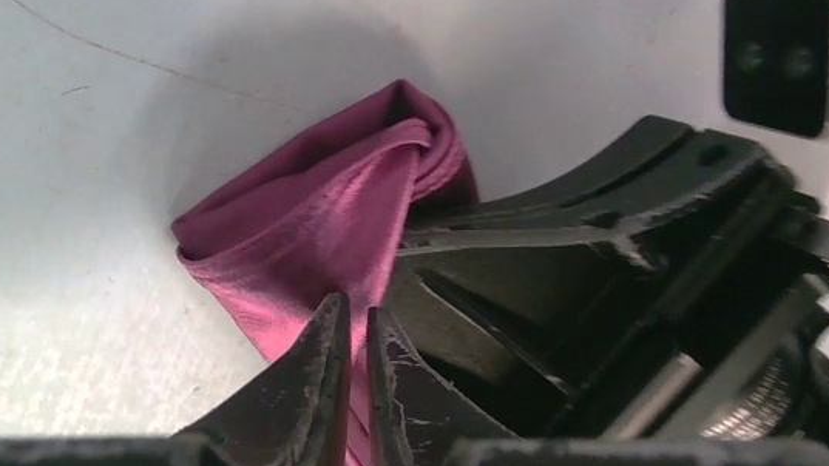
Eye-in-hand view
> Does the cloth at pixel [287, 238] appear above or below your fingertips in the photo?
above
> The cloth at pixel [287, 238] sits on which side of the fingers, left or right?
left
